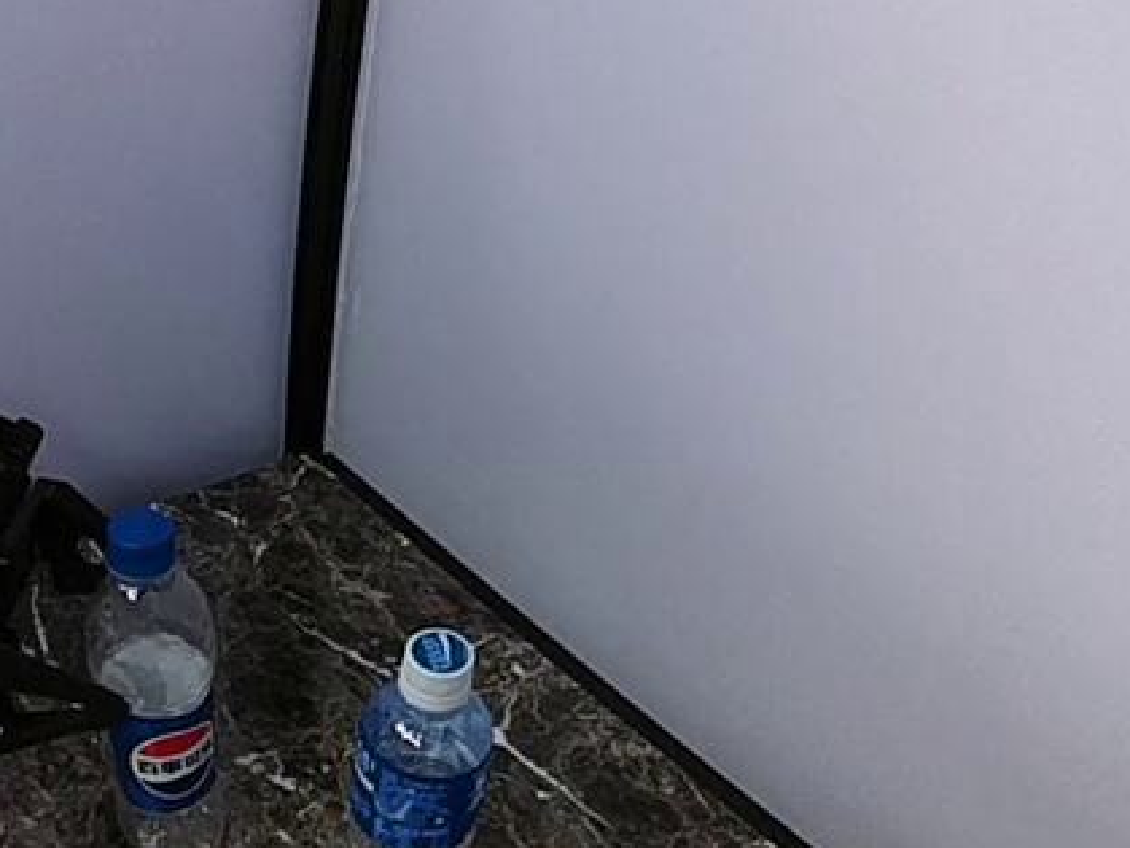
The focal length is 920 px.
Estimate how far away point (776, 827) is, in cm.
57.1
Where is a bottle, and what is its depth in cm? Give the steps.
Location: (426, 733)
Edge pixels: (354, 774), (481, 794)
Apparent size = √((481 − 354)² + (794 − 774)²) = 129 px
Real size ≈ 5.9 cm
Depth = focal length × real size ÷ apparent size = 920 × 5.9 ÷ 129 = 42.1 cm
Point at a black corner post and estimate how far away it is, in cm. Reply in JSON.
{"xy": [337, 111], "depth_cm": 73.6}
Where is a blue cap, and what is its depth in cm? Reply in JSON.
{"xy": [141, 537], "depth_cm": 37.5}
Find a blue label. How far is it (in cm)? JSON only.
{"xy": [162, 757], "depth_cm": 42.1}
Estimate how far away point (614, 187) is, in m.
0.570
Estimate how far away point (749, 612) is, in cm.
57.7
